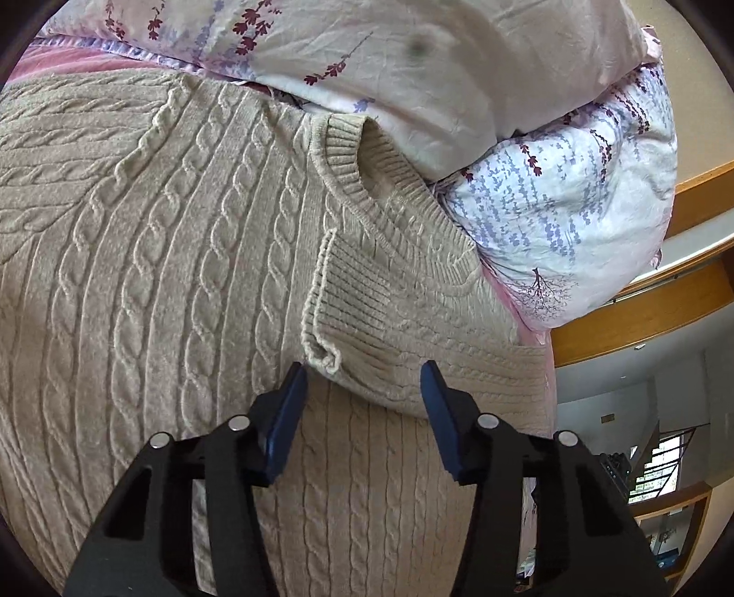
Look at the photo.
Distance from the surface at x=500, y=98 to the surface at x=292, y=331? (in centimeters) 21.6 centimeters
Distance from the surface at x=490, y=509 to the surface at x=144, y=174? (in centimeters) 16.8 centimeters
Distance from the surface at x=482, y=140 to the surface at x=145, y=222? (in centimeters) 24.3 centimeters
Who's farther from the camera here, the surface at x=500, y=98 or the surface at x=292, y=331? the surface at x=500, y=98
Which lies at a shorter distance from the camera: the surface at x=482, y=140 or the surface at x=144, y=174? the surface at x=144, y=174
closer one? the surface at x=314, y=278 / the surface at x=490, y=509 the surface at x=490, y=509
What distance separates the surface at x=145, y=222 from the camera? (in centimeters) 8.7 centimeters
